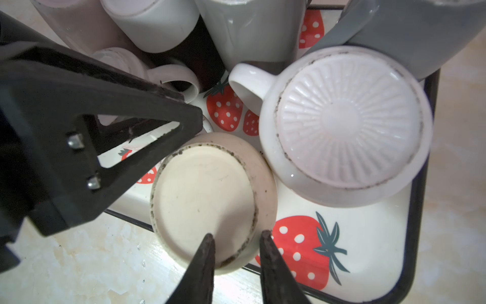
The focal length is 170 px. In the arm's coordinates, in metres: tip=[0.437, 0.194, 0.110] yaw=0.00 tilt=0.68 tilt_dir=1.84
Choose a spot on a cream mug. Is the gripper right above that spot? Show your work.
Cream mug: at (205, 200)
Spot straight below the gripper: (234, 241)
Gap right in the picture ≈ -0.018 m
Gap up in the picture ≈ 0.020 m
Picture right, in the arm's axes = (cos(yaw), sin(yaw)) = (cos(0.00), sin(0.00)) = (1.000, 0.000)
Picture up, in the arm's axes = (-sin(yaw), cos(yaw)) = (0.000, 1.000)
Move = gap right × picture right + gap up × picture up = -0.018 × (1.000, 0.000) + 0.020 × (0.000, 1.000) = (-0.018, 0.020) m
New position = tip + move = (0.437, 0.194) + (-0.018, 0.020) = (0.419, 0.214) m
Distance to move = √((-0.018)² + 0.020²) = 0.027 m
Lined up (within 0.02 m)? 0.027 ≥ 0.02, so no
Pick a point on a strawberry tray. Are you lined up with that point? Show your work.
Strawberry tray: at (373, 237)
Spot straight below the gripper: (234, 241)
Gap right in the picture ≈ 0.112 m
Gap up in the picture ≈ -0.019 m, after correcting for the viewing angle (in raw pixels, the point is above the landing spot)
Picture right, in the arm's axes = (cos(yaw), sin(yaw)) = (cos(0.00), sin(0.00)) = (1.000, 0.000)
Picture up, in the arm's axes = (-sin(yaw), cos(yaw)) = (0.000, 1.000)
Move = gap right × picture right + gap up × picture up = 0.112 × (1.000, 0.000) + (-0.019) × (0.000, 1.000) = (0.112, -0.019) m
New position = tip + move = (0.437, 0.194) + (0.112, -0.019) = (0.549, 0.175) m
Distance to move = √(0.112² + (-0.019)²) = 0.114 m
Lined up (within 0.02 m)? 0.114 ≥ 0.02, so no
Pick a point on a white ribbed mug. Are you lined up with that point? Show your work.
White ribbed mug: at (347, 118)
Spot straight below the gripper: (234, 241)
Gap right in the picture ≈ 0.064 m
Gap up in the picture ≈ 0.062 m
Picture right, in the arm's axes = (cos(yaw), sin(yaw)) = (cos(0.00), sin(0.00)) = (1.000, 0.000)
Picture up, in the arm's axes = (-sin(yaw), cos(yaw)) = (0.000, 1.000)
Move = gap right × picture right + gap up × picture up = 0.064 × (1.000, 0.000) + 0.062 × (0.000, 1.000) = (0.064, 0.062) m
New position = tip + move = (0.437, 0.194) + (0.064, 0.062) = (0.501, 0.256) m
Distance to move = √(0.064² + 0.062²) = 0.089 m
Lined up (within 0.02 m)? 0.089 ≥ 0.02, so no
